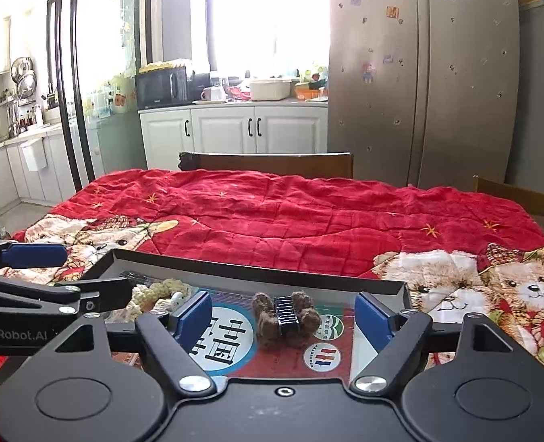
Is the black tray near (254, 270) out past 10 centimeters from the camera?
yes
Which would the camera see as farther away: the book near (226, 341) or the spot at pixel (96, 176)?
the spot at pixel (96, 176)
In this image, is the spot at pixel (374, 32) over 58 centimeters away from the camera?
yes
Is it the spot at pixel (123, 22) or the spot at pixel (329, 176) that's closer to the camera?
the spot at pixel (329, 176)
